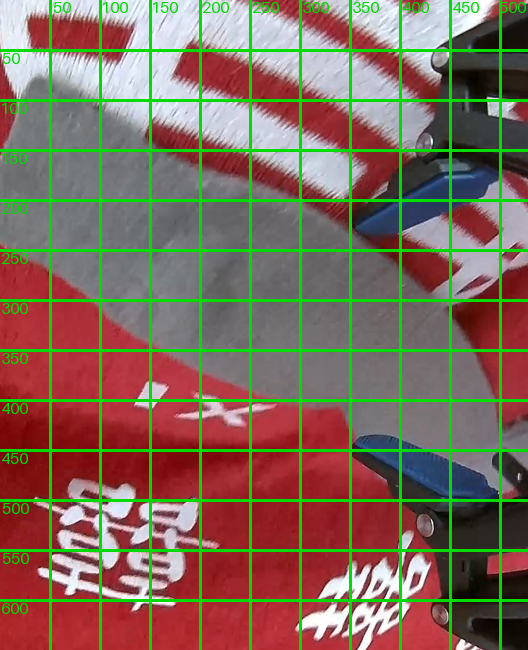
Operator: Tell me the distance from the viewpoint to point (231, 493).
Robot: 31.0 centimetres
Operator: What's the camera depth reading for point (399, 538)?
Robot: 36.2 centimetres
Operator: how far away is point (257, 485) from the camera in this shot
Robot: 32.3 centimetres
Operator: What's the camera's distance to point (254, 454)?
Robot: 32.1 centimetres
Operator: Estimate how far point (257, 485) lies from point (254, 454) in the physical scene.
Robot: 3.7 centimetres
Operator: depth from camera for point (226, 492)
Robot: 30.9 centimetres
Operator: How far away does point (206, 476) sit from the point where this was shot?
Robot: 30.4 centimetres
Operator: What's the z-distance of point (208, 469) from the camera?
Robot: 30.6 centimetres
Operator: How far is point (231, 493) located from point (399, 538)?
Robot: 25.4 centimetres
